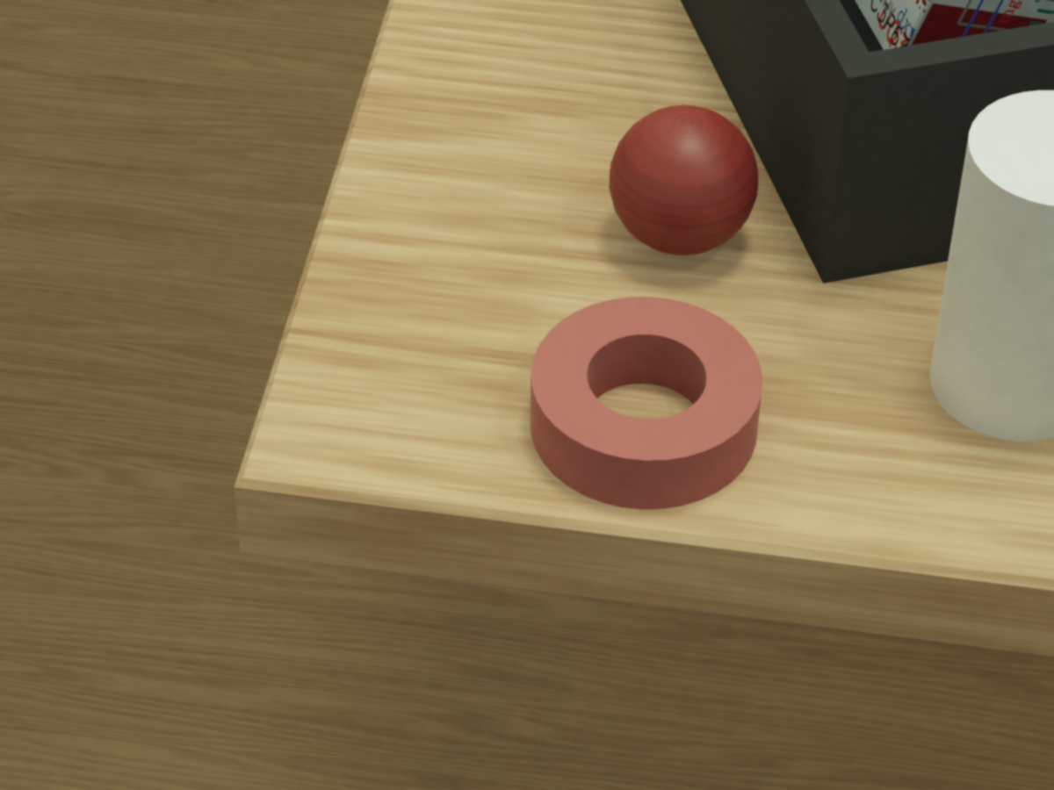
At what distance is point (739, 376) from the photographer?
723mm

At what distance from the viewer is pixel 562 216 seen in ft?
2.611

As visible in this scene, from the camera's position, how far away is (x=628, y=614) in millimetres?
1522

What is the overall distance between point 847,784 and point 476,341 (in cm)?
74.1

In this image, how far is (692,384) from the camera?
73.8 centimetres

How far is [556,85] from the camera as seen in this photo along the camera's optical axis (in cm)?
83.8

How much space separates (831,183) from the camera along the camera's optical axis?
753 mm

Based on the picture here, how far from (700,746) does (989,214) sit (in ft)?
2.642

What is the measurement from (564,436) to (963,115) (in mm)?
145

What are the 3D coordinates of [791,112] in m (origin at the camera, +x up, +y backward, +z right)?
(0.081, -0.777, 0.076)

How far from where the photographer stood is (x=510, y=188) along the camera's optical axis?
2.639 ft

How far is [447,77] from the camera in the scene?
2.758 feet

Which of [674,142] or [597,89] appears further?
[597,89]

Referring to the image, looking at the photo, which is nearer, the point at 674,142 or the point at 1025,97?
the point at 1025,97

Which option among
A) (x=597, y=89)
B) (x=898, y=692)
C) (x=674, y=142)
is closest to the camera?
(x=674, y=142)

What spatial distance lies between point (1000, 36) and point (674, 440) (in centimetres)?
14.5

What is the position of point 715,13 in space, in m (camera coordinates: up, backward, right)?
(0.117, -0.834, 0.058)

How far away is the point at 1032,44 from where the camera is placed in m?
0.735

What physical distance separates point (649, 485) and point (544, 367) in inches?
1.76

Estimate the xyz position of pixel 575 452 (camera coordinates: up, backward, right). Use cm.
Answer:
(-1.5, -70.9, 1.3)

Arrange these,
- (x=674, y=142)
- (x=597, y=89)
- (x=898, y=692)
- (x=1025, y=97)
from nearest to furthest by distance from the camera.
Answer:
(x=1025, y=97) < (x=674, y=142) < (x=597, y=89) < (x=898, y=692)

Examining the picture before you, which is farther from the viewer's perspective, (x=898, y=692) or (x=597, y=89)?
(x=898, y=692)

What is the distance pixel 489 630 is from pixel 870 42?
71.6 cm
